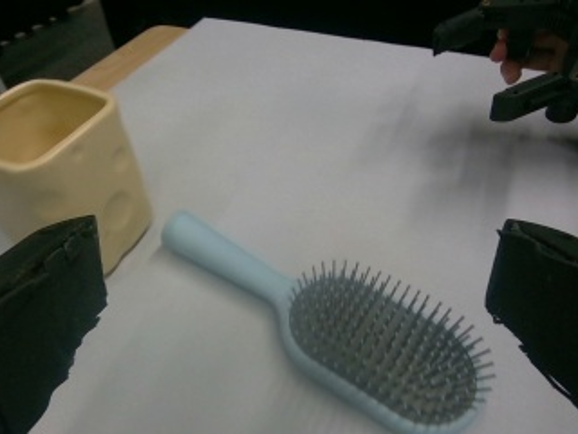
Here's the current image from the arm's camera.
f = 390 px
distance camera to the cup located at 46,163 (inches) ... 7.7
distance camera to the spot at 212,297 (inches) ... 10.6
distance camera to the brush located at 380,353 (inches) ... 8.5
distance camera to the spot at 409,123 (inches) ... 16.0
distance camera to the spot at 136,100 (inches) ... 17.2
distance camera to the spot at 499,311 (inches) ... 3.6
